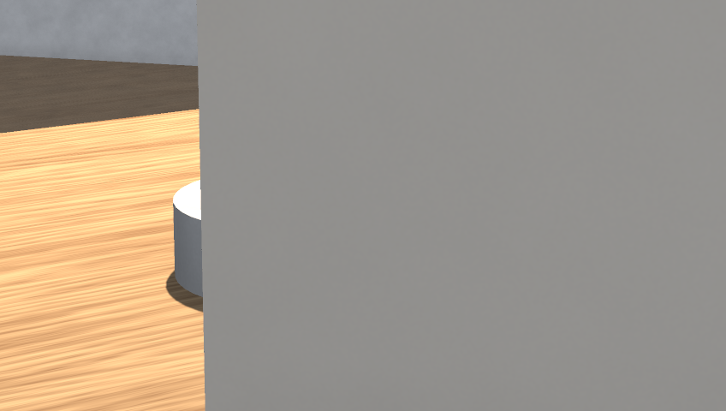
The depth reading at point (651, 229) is 22.1 cm.
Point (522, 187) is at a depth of 22.4 cm.
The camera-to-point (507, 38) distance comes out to 21.9 cm.
